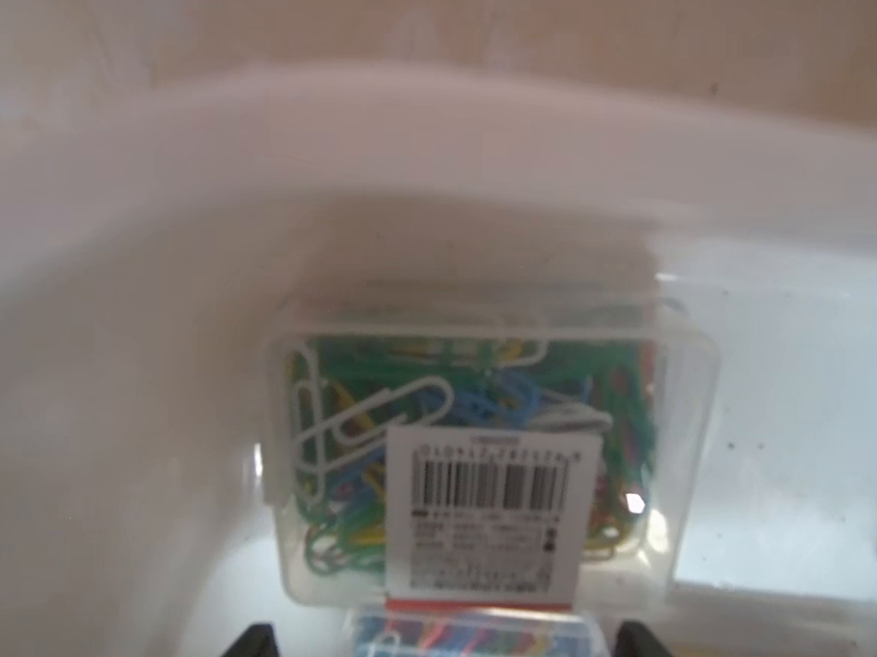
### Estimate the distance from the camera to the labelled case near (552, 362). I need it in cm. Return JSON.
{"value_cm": 8.1}

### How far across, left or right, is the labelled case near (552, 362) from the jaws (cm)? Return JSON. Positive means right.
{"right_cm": 1.7}

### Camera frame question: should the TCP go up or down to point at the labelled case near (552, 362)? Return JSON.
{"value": "up"}

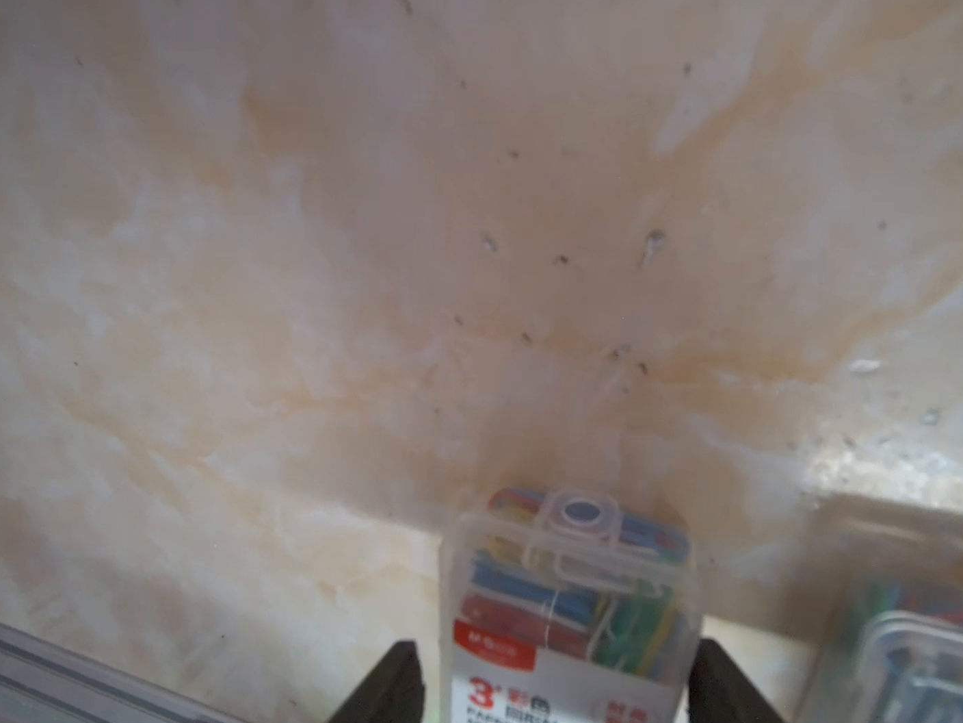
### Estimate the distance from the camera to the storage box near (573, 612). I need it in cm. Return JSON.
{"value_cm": 8.5}

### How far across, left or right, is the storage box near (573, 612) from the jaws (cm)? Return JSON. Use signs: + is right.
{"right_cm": 0.4}

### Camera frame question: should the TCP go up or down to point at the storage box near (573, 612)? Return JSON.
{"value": "up"}

